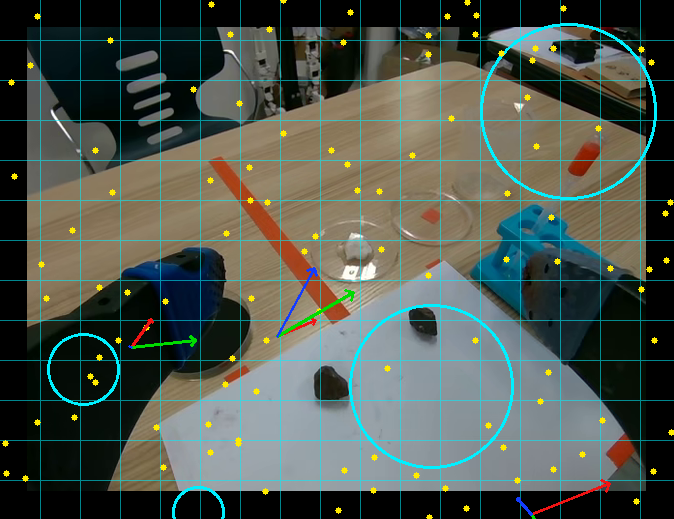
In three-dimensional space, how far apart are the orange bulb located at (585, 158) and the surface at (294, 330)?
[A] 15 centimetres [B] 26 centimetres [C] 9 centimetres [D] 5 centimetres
[B]
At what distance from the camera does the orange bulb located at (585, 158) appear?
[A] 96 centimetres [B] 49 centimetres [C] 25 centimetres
[C]
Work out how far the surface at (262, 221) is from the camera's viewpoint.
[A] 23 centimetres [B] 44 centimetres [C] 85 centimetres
[B]
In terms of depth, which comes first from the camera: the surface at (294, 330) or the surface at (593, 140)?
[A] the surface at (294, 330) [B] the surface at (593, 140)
[B]
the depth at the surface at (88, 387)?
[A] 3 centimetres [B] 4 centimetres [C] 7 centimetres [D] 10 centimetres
[C]
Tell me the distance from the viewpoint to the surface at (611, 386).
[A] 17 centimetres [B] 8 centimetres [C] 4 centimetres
[B]
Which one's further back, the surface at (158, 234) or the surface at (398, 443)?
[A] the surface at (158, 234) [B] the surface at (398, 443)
[A]
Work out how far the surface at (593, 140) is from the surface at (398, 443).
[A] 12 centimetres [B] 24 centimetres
[B]
